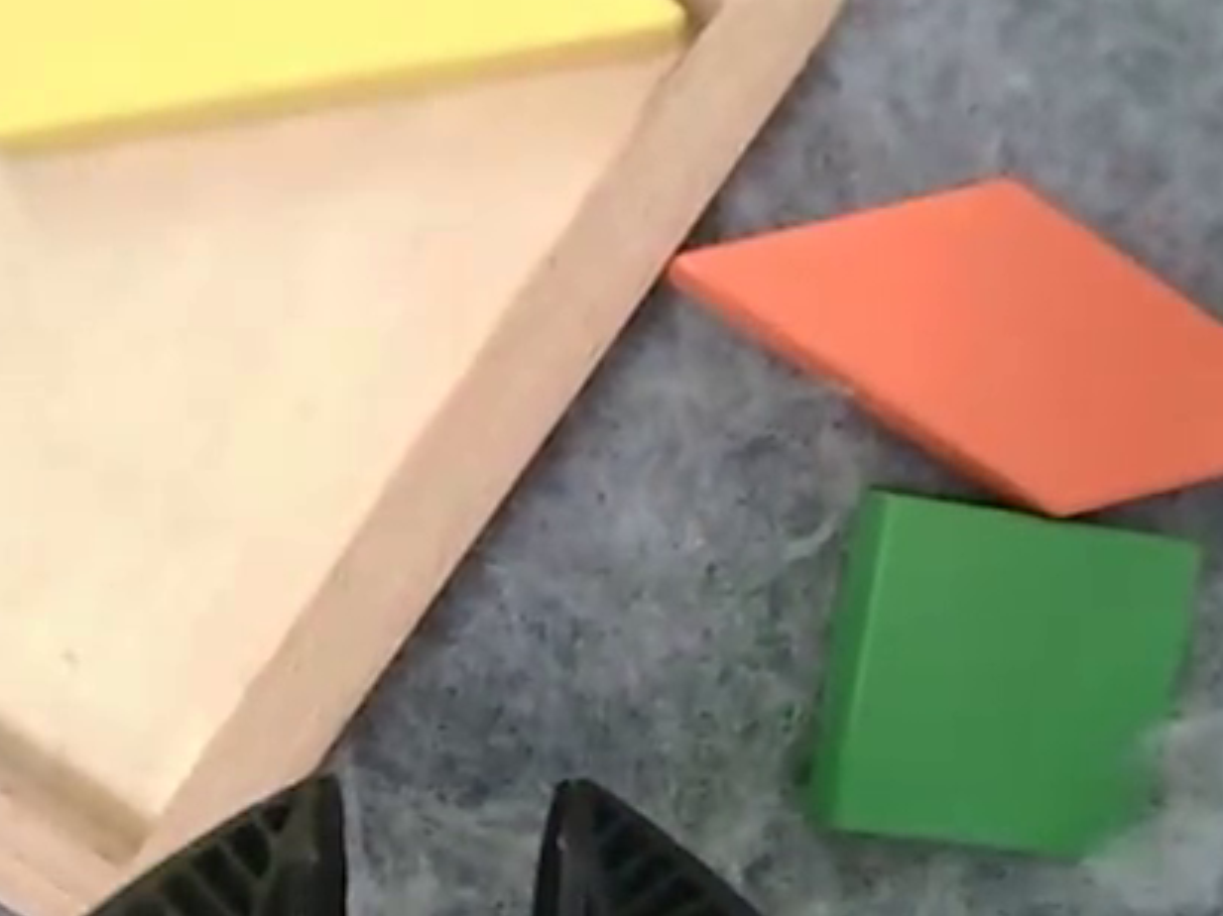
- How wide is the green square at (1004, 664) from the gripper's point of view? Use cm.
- 3.6 centimeters.
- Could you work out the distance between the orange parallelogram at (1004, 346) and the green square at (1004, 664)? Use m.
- 0.033 meters.
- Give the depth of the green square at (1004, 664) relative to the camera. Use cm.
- 14.0 centimeters.
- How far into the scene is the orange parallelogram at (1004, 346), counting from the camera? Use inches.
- 5.3 inches.
